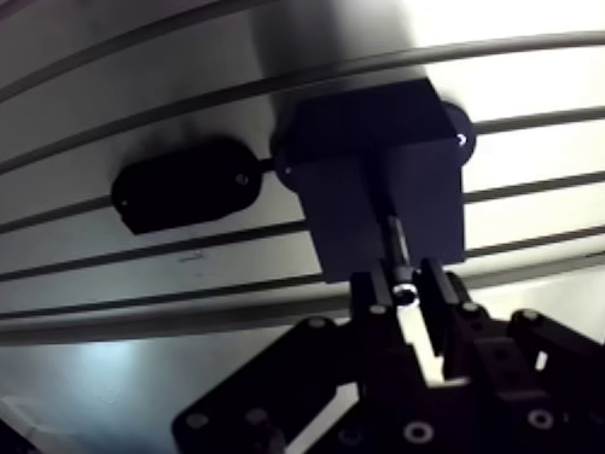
Q: What's the camera's distance to the surface at (501,240), in cm? Digits only.
A: 30.7
Q: What's the camera depth reading for the dark blue cubic block located at (355,145), in cm? Digits only.
A: 20.1
Q: Where along the depth axis is the surface at (123,286), counting from the camera, in cm? Digits only.
A: 35.8
